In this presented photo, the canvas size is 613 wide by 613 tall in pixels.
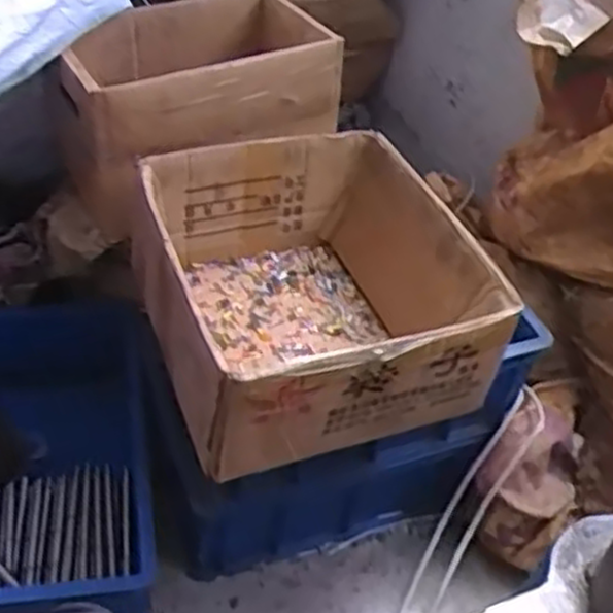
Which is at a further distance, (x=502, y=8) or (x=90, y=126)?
(x=502, y=8)

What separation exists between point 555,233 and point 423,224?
11.34 inches

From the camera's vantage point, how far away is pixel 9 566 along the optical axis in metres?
0.899

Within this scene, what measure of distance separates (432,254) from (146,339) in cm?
40.2

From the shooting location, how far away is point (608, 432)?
996 millimetres

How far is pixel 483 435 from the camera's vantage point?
3.304 ft

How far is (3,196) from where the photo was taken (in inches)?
47.00

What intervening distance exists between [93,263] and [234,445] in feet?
1.416

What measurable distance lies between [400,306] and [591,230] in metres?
0.331

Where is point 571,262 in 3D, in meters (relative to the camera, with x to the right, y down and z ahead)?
(0.345, -0.059, 1.097)

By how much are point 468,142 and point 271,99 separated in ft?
2.630

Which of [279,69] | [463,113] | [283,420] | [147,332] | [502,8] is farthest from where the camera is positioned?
[463,113]

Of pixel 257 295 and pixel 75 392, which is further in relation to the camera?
pixel 75 392

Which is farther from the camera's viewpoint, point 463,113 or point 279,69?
point 463,113

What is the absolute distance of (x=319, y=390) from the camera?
27.31 inches

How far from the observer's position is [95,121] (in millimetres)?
887

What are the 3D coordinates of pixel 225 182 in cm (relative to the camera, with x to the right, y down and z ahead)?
(-8.8, -13.4, 87.9)

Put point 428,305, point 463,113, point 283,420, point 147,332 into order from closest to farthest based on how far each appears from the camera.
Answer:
point 283,420
point 428,305
point 147,332
point 463,113

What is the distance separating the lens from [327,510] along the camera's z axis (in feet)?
3.473

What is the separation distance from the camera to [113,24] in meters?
0.967

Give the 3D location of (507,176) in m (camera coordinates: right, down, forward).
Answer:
(0.277, -0.180, 1.144)

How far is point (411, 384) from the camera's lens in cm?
74.9

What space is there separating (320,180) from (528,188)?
309 millimetres
